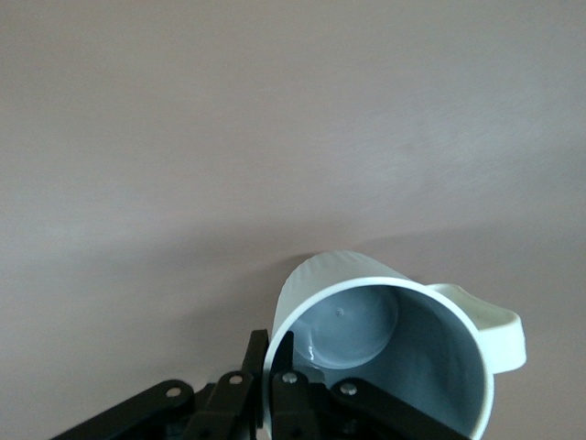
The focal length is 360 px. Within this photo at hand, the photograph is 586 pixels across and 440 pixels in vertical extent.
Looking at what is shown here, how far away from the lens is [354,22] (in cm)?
24.8

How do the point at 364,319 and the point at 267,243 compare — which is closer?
the point at 364,319

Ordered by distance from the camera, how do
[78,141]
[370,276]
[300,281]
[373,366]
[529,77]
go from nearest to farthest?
[370,276] → [300,281] → [373,366] → [529,77] → [78,141]

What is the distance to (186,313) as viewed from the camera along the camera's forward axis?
0.886 feet

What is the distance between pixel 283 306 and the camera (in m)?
0.163

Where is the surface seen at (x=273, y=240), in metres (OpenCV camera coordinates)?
(-0.016, 0.014, 0.262)

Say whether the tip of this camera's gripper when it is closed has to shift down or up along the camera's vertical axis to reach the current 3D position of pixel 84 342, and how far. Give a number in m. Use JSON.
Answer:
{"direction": "down", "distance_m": 0.036}

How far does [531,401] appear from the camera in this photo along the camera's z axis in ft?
0.835

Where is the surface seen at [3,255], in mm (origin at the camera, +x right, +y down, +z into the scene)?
(-232, 27, 278)

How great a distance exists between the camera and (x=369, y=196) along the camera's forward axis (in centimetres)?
25.4

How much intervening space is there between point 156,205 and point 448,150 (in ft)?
0.711

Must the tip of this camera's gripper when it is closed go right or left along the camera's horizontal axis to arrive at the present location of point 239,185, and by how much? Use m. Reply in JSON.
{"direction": "left", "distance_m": 0.030}

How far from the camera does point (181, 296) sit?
0.884 ft

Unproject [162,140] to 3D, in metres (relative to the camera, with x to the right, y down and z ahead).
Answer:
(-0.099, -0.060, 0.263)

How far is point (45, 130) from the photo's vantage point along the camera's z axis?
10.62 inches

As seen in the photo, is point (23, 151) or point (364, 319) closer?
point (364, 319)

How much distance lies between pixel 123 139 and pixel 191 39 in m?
0.090

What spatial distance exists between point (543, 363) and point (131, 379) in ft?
1.014

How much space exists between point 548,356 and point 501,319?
117 millimetres

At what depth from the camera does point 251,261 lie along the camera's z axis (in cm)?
26.4

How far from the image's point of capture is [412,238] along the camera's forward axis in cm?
25.4

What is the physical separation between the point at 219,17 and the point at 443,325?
24.9 cm

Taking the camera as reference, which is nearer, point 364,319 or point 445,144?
point 364,319

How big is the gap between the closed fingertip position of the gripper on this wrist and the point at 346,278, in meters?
0.052

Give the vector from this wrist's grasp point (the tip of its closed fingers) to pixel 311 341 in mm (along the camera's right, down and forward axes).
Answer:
(21, 16, 61)

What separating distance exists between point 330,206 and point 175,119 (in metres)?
0.132

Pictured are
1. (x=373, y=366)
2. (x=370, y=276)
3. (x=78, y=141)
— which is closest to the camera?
(x=370, y=276)
